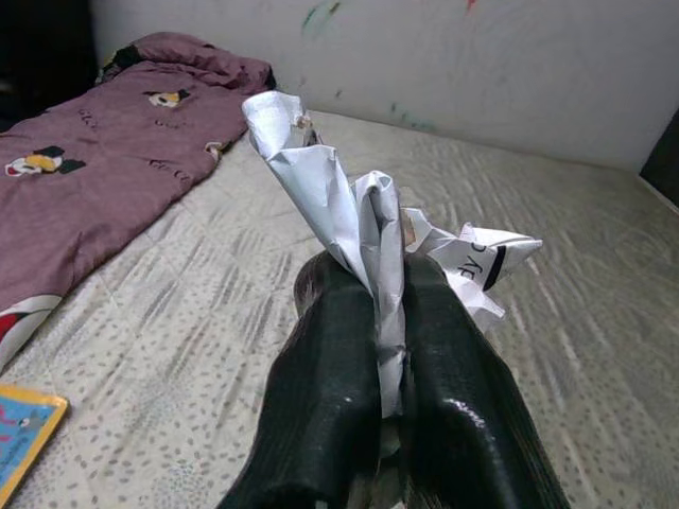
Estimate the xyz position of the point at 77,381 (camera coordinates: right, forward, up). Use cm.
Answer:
(-29.3, 48.7, -14.5)

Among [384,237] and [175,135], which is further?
[175,135]

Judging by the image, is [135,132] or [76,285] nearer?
[76,285]

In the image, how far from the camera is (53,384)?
0.478 meters

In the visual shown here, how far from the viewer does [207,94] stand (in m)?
1.221

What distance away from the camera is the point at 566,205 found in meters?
1.109

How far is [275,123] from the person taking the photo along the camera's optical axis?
3.60 inches

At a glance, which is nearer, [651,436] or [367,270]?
[367,270]

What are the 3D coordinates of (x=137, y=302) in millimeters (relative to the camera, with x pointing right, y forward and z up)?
(-277, 597, -70)

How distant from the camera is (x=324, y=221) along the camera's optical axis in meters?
0.078

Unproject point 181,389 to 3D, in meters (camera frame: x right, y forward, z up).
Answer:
(-0.181, 0.500, -0.159)

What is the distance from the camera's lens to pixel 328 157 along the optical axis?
0.083 m

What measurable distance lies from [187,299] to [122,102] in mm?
725

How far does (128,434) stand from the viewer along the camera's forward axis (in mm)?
449

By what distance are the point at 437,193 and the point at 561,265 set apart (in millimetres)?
315

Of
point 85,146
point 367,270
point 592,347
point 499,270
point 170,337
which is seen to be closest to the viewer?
point 367,270

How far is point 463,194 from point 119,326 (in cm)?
79.8

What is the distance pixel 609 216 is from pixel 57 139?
1.290m

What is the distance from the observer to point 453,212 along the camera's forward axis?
3.155ft

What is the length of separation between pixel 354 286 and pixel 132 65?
1470mm

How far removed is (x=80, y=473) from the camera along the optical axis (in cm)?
41.1

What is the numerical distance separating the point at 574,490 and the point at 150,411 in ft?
1.553

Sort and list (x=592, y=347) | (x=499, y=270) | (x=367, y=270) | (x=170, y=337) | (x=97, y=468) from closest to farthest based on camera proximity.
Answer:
(x=367, y=270)
(x=499, y=270)
(x=97, y=468)
(x=170, y=337)
(x=592, y=347)
